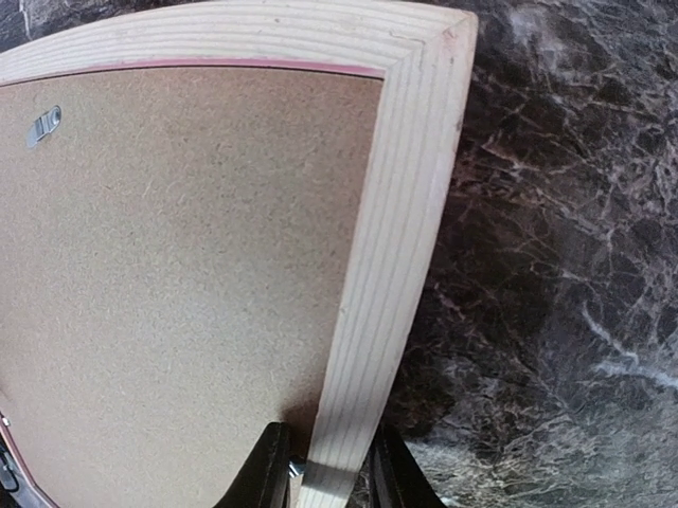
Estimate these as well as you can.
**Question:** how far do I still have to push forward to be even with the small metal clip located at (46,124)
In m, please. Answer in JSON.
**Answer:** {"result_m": 0.051}

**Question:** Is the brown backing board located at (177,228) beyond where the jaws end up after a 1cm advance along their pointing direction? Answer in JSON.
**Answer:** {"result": true}

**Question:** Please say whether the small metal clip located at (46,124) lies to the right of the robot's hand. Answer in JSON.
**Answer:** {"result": false}

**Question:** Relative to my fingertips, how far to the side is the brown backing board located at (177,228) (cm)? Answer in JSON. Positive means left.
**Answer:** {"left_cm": 4.2}

